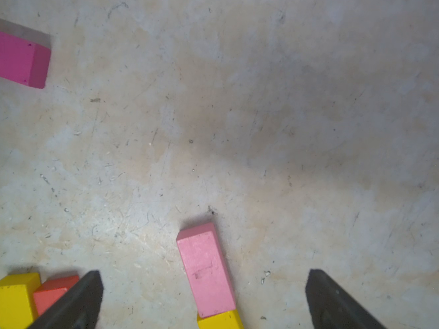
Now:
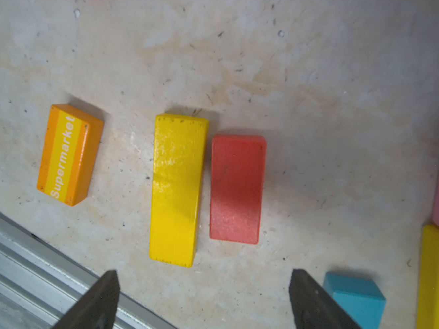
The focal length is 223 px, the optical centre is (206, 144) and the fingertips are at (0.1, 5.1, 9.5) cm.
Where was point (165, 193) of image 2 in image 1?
out of view
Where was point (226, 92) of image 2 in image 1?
[44, 252]
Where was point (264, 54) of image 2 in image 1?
[60, 224]
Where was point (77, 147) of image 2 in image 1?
out of view
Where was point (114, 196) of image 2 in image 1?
out of view
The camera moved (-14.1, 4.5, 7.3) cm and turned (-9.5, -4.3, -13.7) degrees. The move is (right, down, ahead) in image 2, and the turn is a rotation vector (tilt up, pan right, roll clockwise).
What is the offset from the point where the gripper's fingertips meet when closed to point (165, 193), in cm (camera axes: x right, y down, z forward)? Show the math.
In image 1: out of view, so can't triangulate
Depth by eye ~ 13.2 cm
Right of the camera ~ -2.5 cm
Down from the camera ~ 2.7 cm
Offset = (right, down, depth) - fingertips = (-2.5, 2.7, 13.2) - (0.1, 5.1, 9.5) = (-2.6, -2.4, 3.7) cm
Between the fingers? no
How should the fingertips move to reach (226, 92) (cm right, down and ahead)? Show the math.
In image 1: (44, 252)
Lens distortion: small
Corrected for the turn = (44, 252) rotated by (9.5, 4.3, 13.7) degrees = (61, 171)
Parallax in x = 61 - 226 = -165 px
Pixels from centre = 61 - 206 = -145 px
Depth = (focal length * move right - pixels from centre * move ahead) / parallax = (223 * (-14.1) - (-145) * 7.3) / (-165) = (-3144.3 - (-1058.5)) / (-165) = -2085.8 / (-165) = 12.6 cm
Right of the camera ~ 1.1 cm
Down from the camera ~ -2.7 cm
Offset = (right, down, depth) - fingertips = (1.1, -2.7, 12.6) - (0.1, 5.1, 9.5) = (1.0, -7.8, 3.1) cm
Between the fingers? no
